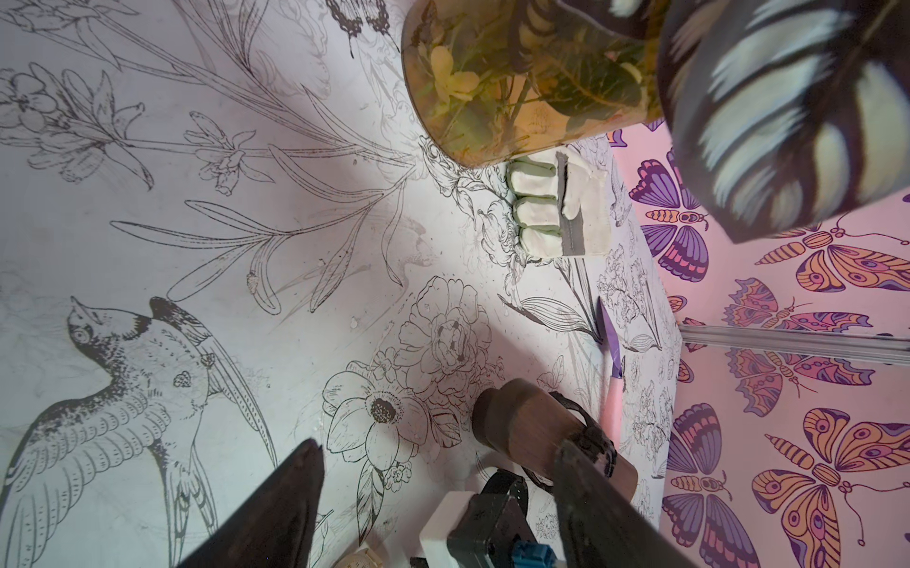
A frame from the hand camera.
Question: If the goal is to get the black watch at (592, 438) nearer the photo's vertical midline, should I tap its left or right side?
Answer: right

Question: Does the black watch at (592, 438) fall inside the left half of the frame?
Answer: no

